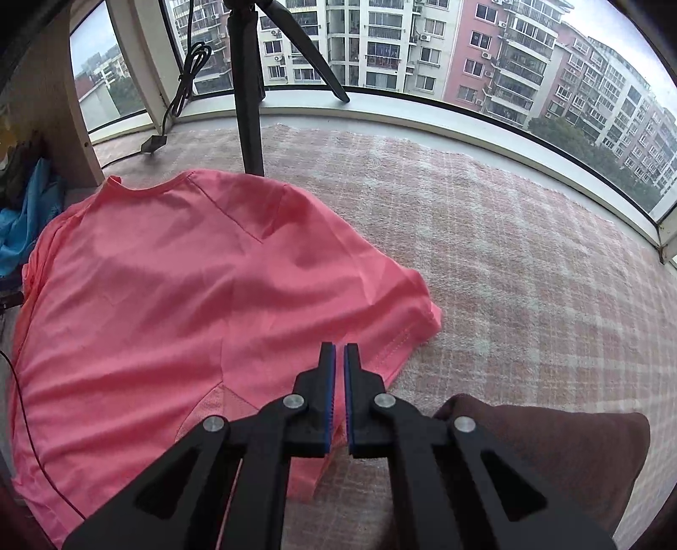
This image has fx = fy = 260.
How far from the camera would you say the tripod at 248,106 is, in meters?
Roughly 0.147 m from the viewpoint.

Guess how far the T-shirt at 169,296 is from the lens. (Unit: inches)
The T-shirt at 169,296 sits about 6.2 in away.

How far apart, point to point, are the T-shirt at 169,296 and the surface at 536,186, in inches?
The distance is about 14.4 in.

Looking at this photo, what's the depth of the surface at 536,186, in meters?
The depth is 0.213 m.

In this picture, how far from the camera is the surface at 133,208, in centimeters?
Somewhere near 20.7 cm.

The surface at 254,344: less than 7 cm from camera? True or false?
False

